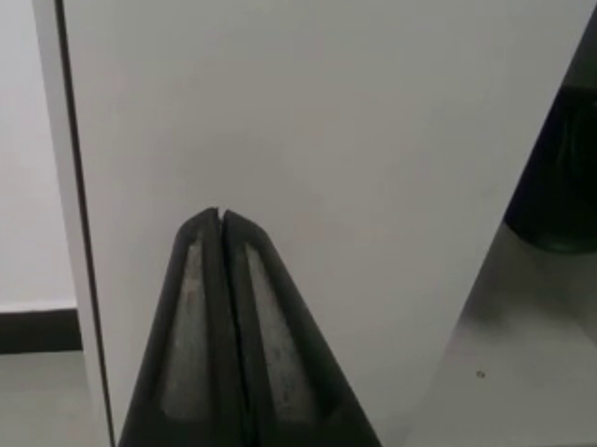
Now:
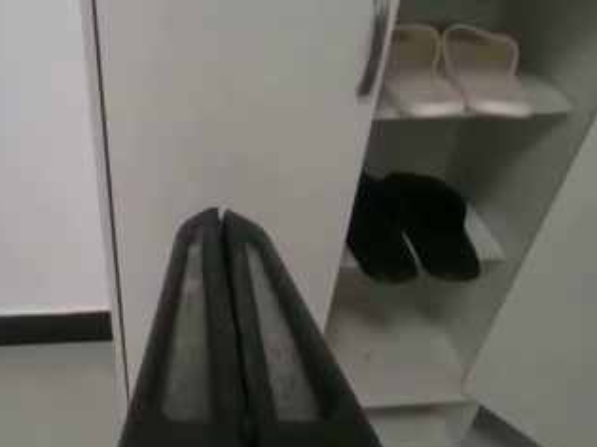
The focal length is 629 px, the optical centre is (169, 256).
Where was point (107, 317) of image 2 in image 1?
[83, 317]
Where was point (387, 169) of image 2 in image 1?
hidden
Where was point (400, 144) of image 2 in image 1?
hidden
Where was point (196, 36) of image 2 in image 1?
out of view
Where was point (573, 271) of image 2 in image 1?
out of view
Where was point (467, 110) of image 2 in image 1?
out of view
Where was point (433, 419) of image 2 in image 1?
out of view
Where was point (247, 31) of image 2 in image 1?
out of view
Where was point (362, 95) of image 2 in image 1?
out of view
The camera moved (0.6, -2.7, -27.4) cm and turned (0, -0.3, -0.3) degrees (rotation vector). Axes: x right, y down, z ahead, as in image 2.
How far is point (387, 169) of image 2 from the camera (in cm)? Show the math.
Same point in image 1: hidden, so can't triangulate
Estimated depth ≈ 77.9 cm
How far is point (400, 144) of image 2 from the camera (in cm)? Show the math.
Same point in image 1: hidden, so can't triangulate
Estimated depth ≈ 76.2 cm
